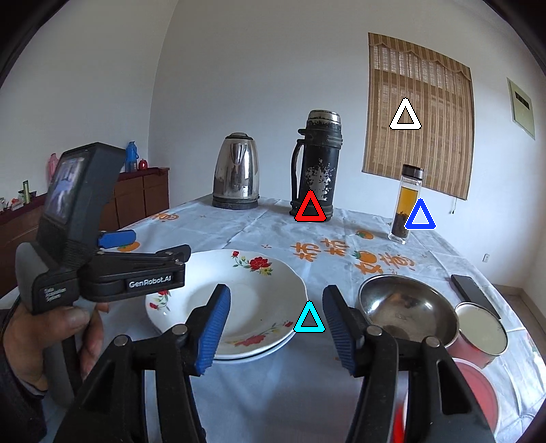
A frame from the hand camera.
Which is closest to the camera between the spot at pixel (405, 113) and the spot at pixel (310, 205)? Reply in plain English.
the spot at pixel (310, 205)
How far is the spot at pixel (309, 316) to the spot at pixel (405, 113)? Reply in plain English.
Straight line: 202.6 cm.
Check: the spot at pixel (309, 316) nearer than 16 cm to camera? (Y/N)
N
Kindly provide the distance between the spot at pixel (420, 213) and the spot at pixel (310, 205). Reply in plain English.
Straight line: 163.8 cm.
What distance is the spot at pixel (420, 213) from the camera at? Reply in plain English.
Roughly 163.1 cm.
